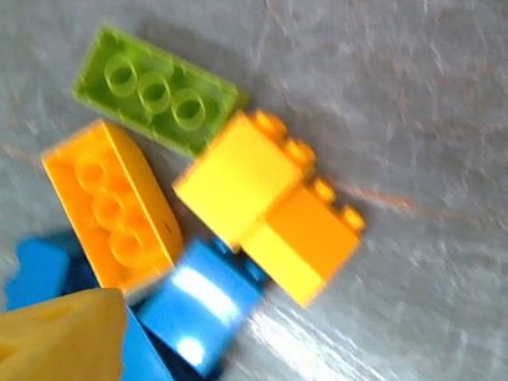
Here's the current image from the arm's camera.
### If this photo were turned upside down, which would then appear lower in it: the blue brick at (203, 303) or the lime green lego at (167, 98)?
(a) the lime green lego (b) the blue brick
a

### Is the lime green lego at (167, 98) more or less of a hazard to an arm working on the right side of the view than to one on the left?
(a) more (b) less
b

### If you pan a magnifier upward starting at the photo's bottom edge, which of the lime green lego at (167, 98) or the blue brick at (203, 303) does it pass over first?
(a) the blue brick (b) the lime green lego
a

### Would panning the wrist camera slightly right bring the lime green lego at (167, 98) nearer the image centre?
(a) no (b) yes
a

